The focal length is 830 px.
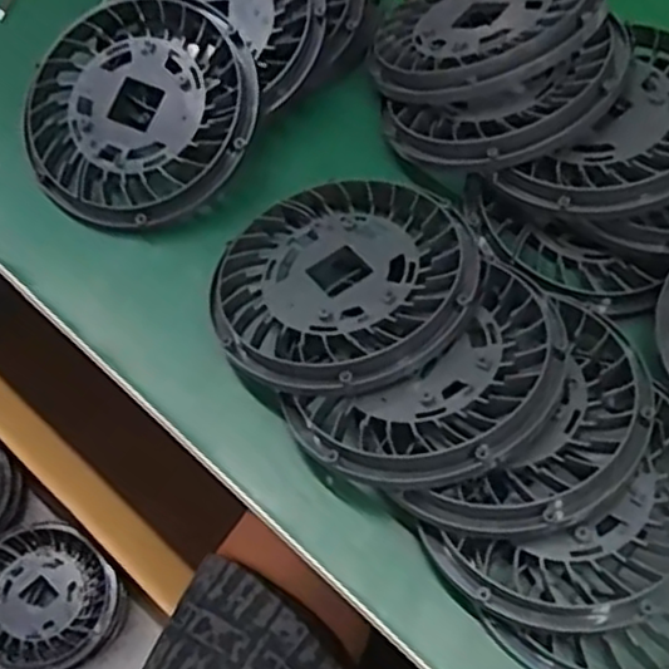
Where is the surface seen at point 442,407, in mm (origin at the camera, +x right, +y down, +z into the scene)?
(48, 33, 368)

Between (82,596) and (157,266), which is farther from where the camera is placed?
(82,596)

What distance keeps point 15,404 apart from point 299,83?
0.62 meters

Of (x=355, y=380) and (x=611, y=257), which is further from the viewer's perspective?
(x=611, y=257)

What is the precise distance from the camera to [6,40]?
54.1 cm

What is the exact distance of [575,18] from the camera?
0.43 meters

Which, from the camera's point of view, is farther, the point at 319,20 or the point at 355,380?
the point at 319,20

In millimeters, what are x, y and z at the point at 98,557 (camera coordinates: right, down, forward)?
(-223, 211, 778)

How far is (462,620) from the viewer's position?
1.231ft

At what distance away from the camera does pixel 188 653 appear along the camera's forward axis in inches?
19.36

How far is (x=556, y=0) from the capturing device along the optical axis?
0.46 m

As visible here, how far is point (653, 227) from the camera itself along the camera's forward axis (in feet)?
1.40

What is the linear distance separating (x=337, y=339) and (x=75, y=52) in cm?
24.7

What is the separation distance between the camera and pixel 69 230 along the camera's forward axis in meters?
0.46

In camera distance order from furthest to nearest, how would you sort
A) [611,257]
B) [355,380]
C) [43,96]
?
[43,96]
[611,257]
[355,380]

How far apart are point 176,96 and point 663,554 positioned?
34.0 cm

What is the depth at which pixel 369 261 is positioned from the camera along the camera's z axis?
41.6 centimetres

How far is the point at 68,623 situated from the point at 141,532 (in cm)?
35.4

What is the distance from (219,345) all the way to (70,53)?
20.8 centimetres

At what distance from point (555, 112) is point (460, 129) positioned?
0.169ft

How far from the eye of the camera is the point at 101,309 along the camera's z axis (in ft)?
1.45

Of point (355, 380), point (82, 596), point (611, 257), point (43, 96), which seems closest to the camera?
point (355, 380)

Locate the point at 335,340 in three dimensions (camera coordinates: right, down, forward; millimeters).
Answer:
(1, 3, 393)
